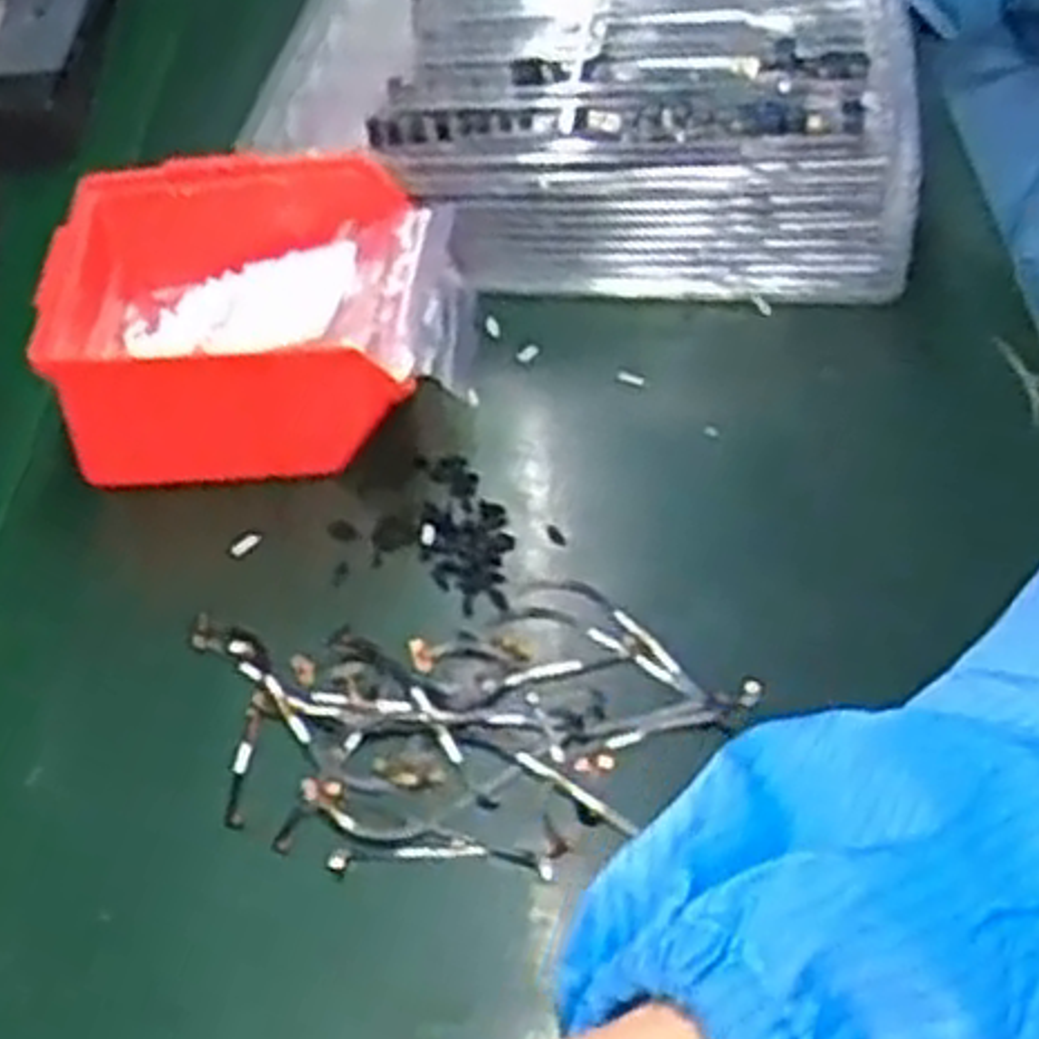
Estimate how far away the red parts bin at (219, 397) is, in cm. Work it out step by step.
Opposite edges: (38, 375), (410, 377)
Real size ≈ 14.4 cm
Size in pixels = √((410 - 38)² + (377 - 375)²) = 372 px
Focal length ≈ 1510 px
Distance = focal length × real size / size in pixels = 1510 × 14.4 / 372 = 58.5 cm
